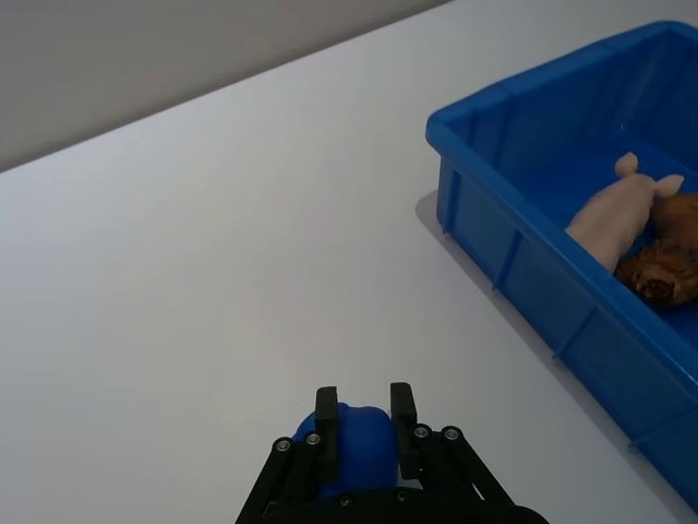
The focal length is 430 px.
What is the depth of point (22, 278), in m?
0.252
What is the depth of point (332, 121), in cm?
32.8
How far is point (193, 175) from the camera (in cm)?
29.9
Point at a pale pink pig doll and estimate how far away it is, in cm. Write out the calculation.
Pixel: (606, 226)
Opposite edges: (602, 190), (645, 223)
Apparent size = √((645 − 602)² + (223 − 190)²) = 54 px
Real size ≈ 2.5 cm
Distance = focal length × real size / apparent size = 430 × 2.5 / 54 = 19.9 cm
